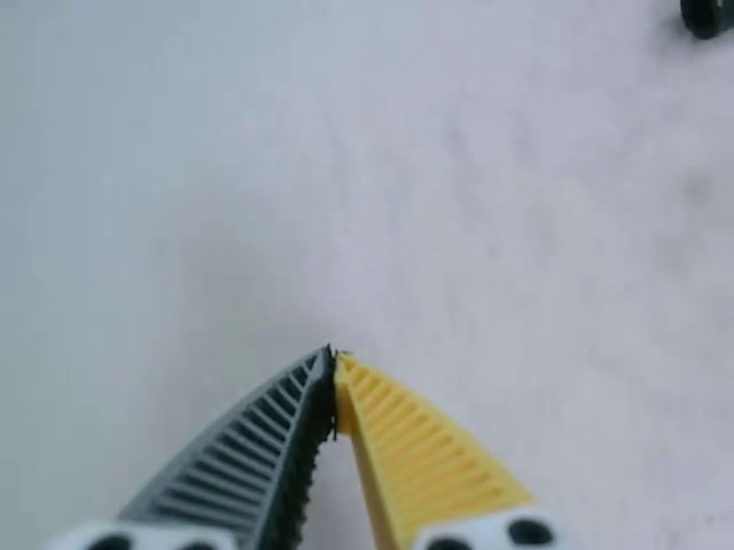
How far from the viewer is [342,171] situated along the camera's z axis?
0.705 ft

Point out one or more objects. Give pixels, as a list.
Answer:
- black sleeve [704,15]

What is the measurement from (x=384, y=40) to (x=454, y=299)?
12.6 centimetres

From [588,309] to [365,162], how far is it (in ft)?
0.34

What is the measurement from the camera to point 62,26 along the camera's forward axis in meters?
0.33

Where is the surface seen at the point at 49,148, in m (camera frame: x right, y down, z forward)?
(-0.180, -0.073, 0.293)

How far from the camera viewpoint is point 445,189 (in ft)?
0.64

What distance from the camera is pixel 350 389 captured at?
11.8 centimetres

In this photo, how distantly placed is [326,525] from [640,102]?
17.8 centimetres

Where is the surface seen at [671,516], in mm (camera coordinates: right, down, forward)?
(80, 63, 136)

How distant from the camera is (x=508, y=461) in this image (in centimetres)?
15.6

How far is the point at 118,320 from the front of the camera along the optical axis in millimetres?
232

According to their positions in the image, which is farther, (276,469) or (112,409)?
(112,409)

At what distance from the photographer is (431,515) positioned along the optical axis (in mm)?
83

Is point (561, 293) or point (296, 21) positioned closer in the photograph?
point (561, 293)

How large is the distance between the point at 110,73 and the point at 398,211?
20.7 cm

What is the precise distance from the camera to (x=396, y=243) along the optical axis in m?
0.20

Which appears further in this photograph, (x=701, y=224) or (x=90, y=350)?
(x=90, y=350)
